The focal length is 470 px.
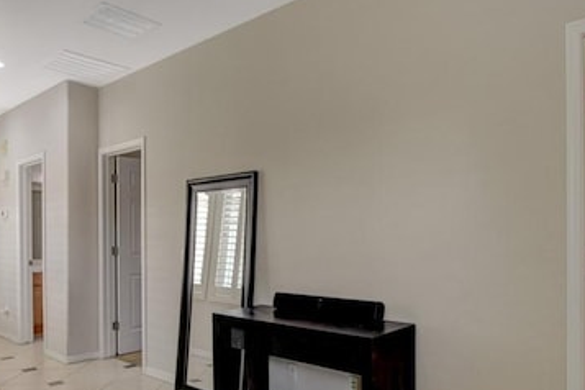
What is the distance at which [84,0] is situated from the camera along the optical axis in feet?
11.1

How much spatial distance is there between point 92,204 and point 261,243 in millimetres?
2522

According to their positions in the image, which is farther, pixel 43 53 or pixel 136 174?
pixel 136 174

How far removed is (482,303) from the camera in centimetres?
216

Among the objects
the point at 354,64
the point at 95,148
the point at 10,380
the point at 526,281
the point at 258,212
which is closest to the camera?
the point at 526,281

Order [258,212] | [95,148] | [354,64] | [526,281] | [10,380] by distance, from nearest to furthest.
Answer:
[526,281]
[354,64]
[258,212]
[10,380]
[95,148]

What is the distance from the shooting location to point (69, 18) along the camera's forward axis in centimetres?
368

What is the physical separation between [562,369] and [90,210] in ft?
15.0

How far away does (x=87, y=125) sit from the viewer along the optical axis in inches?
202

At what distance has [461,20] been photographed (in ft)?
7.74

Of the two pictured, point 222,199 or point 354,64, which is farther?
point 222,199

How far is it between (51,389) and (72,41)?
2811 millimetres

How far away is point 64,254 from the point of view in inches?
193

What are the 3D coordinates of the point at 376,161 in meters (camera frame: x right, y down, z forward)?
(0.49, -0.18, 2.67)

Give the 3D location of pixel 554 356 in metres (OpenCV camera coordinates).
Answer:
(1.17, 0.72, 1.90)

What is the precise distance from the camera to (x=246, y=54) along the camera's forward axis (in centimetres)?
359

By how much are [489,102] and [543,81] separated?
26 centimetres

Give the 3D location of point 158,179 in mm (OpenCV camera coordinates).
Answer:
(-1173, -117, 4393)

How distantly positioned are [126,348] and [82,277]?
0.88 m

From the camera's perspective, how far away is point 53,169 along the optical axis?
17.1 ft

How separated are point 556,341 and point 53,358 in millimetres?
4812

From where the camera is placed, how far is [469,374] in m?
2.18

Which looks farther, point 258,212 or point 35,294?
point 35,294
